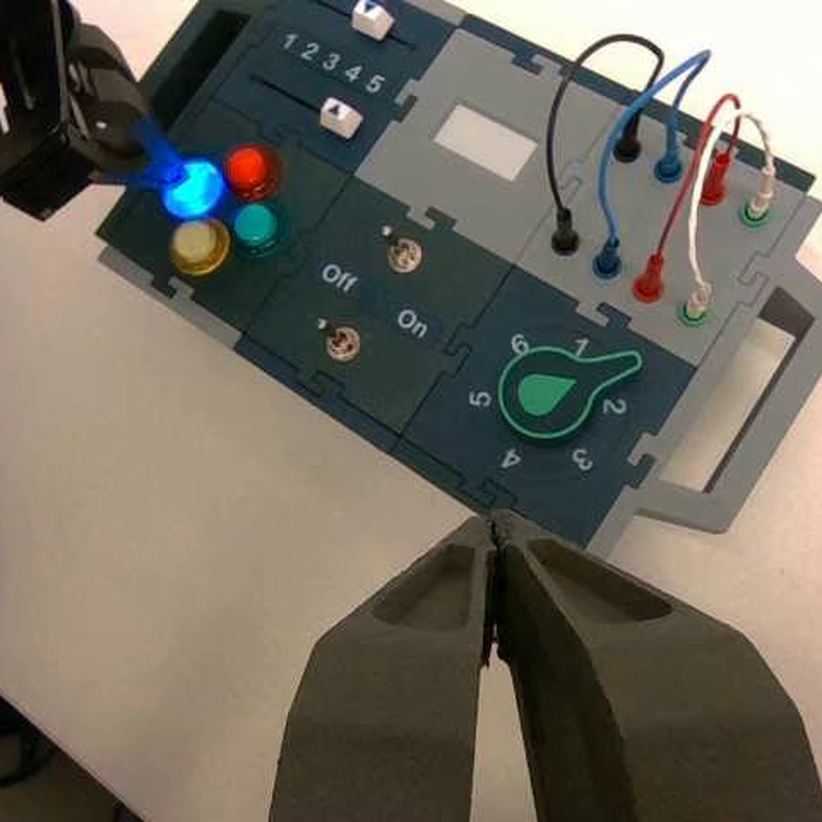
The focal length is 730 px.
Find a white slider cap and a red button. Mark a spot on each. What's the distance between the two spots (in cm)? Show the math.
White slider cap: at (341, 120), depth ≈ 37.4 cm
Red button: at (250, 163), depth ≈ 38.2 cm
Difference in the image plane ≈ 5.3 cm
Depth difference = 38.2 - 37.4 = 0.8 cm
Straight-line distance = sqrt(difference in the image plane^2 + depth difference^2) = sqrt(5.3^2 + 0.8^2) = 5.4 cm
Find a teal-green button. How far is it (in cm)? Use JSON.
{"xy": [256, 223], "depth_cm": 37.5}
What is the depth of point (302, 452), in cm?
44.8
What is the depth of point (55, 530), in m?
0.47
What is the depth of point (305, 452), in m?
0.45
